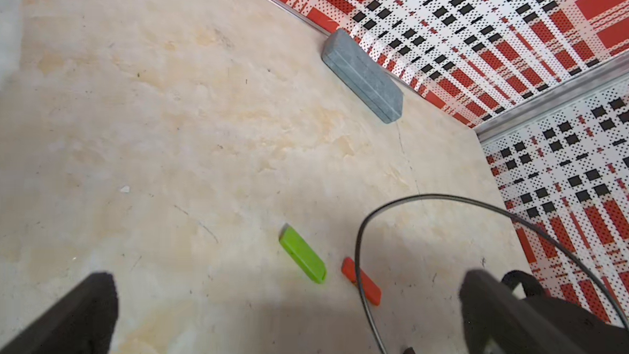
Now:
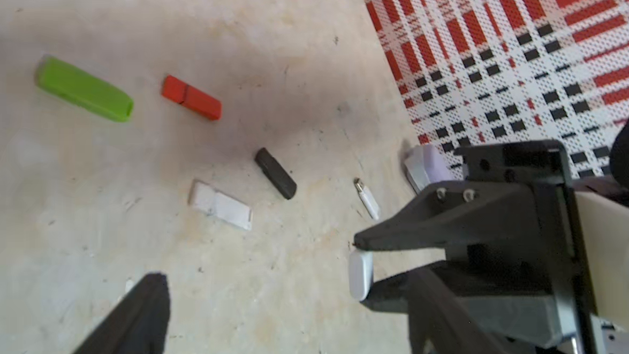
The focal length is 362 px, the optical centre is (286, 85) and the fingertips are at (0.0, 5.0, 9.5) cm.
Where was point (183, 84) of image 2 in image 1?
[356, 267]
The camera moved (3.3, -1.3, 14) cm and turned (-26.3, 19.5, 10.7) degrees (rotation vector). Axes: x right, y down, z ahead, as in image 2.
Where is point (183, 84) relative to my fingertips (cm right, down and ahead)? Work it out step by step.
In image 1: (356, 267)
Lens distortion: small
Without the rotation = (356, 267) rotated by (26.3, -19.5, -10.7) degrees = (244, 83)
Disparity in x = 244 - 183 = 61 px
Pixels from centre = 244 - 286 = -42 px
Depth = (focal length * move right - pixels from centre * move ahead) / disparity = (362 * 3.3 - (-42) * 14) / 61 = (1194.6 - (-588)) / 61 = 1782.6 / 61 = 29.2 cm
Right of the camera = (x - centre x) * depth / focal length = (183 - 286) * 29.2 / 362 = -8.3 cm
Down from the camera = (y - centre y) * depth / focal length = (84 - 85) * 29.2 / 362 = -0.1 cm
Offset = (right, down, depth) - fingertips = (-8.3, -0.1, 29.2) - (0.0, 5.0, 9.5) = (-8.3, -5.1, 19.7) cm
Is that point where the fingertips would close? no
